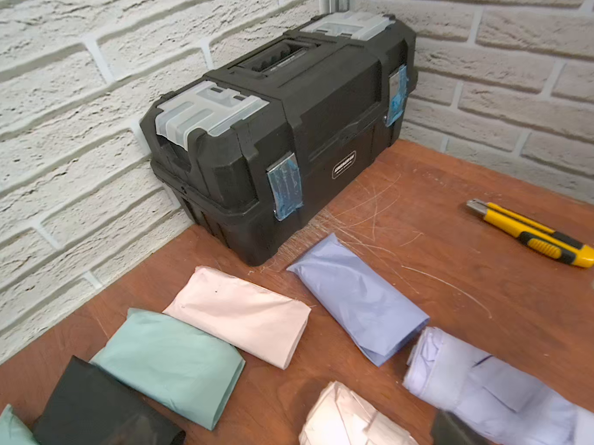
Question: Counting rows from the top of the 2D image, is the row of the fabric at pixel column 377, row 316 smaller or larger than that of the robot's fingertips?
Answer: smaller

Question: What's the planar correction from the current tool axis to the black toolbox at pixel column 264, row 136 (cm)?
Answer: left 3.3 cm / up 5.6 cm

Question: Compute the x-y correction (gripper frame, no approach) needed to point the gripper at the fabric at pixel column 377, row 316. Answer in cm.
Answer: right 9.5 cm / down 11.8 cm

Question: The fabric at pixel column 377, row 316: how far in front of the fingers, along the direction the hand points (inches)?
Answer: ~8.2 in

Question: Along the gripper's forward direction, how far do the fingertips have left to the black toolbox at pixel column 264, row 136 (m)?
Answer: ~0.278 m

